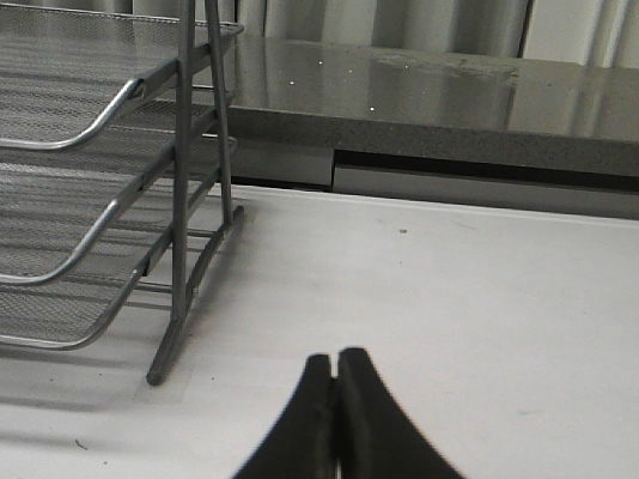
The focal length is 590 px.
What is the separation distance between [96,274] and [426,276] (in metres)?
0.28

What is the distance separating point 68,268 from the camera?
0.30 m

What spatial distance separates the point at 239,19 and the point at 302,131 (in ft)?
2.02

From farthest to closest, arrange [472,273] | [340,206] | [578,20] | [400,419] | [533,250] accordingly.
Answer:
[578,20]
[340,206]
[533,250]
[472,273]
[400,419]

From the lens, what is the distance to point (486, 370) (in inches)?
16.61

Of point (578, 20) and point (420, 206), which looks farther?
point (578, 20)

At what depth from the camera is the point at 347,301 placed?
493 mm

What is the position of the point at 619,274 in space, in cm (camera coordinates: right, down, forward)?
(28.9, 3.4, 56.7)

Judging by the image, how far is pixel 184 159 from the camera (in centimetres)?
40.8

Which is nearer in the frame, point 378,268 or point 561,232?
point 378,268

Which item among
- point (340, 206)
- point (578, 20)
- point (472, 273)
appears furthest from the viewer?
point (578, 20)

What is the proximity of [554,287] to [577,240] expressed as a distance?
0.399ft

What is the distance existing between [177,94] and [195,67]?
4.5 cm

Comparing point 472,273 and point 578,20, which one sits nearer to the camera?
point 472,273

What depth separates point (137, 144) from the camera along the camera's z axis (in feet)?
1.47

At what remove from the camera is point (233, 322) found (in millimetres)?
456

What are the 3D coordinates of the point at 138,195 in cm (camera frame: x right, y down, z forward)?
(-10.9, -2.6, 35.6)

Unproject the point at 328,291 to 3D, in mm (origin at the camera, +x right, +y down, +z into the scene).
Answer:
(8, 45, 505)

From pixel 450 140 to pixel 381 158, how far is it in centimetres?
8.4

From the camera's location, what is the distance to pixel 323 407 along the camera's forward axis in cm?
9.0

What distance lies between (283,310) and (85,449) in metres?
0.18

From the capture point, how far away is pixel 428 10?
115.0 centimetres

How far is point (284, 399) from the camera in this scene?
1.258ft
